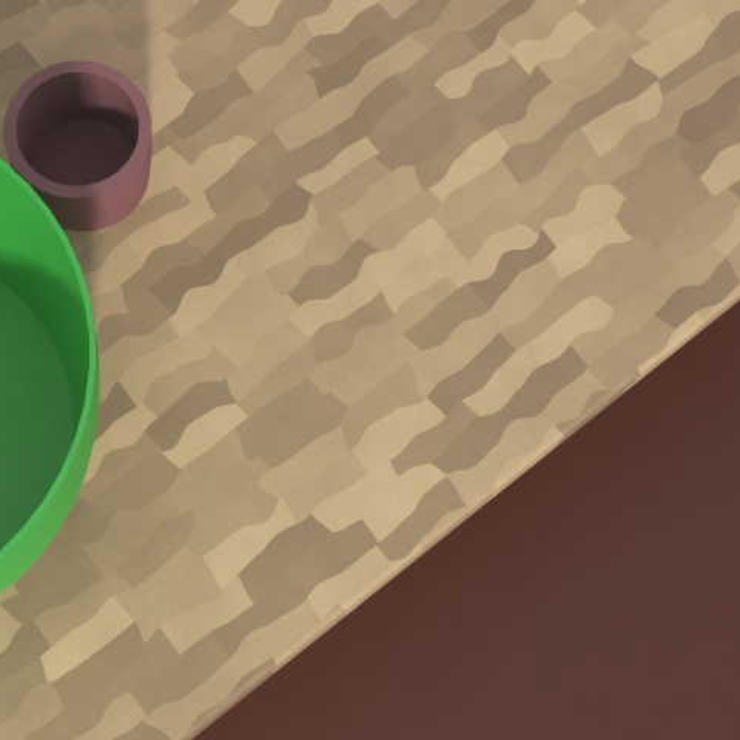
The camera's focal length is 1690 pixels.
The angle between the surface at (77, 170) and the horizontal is 0°.
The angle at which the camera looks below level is 73°.
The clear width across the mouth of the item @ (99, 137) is 0.04 metres.
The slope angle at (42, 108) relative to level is 87°.
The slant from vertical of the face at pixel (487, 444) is 90°.
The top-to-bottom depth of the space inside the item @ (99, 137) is 0.03 metres.
